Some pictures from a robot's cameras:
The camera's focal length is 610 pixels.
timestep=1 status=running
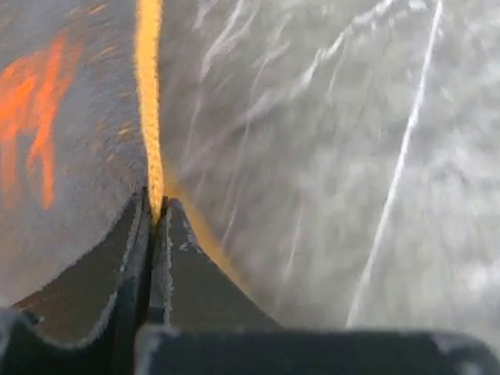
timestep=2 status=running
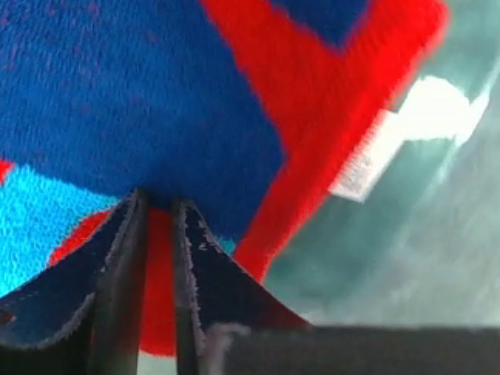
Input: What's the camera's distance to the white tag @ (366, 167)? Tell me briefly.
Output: Roughly 19.1 cm from the viewpoint.
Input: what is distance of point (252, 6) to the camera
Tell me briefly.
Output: Approximately 14.4 cm.
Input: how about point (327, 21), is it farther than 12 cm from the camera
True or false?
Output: True
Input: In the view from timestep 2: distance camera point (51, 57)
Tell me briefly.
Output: 14.0 cm, roughly.
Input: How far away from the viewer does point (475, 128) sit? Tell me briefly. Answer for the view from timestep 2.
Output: Close to 19.2 cm.
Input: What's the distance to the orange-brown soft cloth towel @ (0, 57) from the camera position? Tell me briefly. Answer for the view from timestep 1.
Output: The camera is 24.1 cm from the orange-brown soft cloth towel @ (0, 57).
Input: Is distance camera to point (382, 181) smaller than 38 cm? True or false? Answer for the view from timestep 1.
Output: True
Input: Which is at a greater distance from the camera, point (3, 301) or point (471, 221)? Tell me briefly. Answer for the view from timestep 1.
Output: Farther: point (471, 221)
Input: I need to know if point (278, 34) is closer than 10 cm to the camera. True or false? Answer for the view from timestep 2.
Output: False
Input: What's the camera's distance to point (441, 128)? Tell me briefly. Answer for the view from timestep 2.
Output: Its depth is about 19.0 cm.
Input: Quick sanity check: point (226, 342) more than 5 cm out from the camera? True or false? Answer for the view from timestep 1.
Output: False
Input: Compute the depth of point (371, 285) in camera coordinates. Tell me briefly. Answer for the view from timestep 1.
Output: The camera is 31.0 cm from point (371, 285).
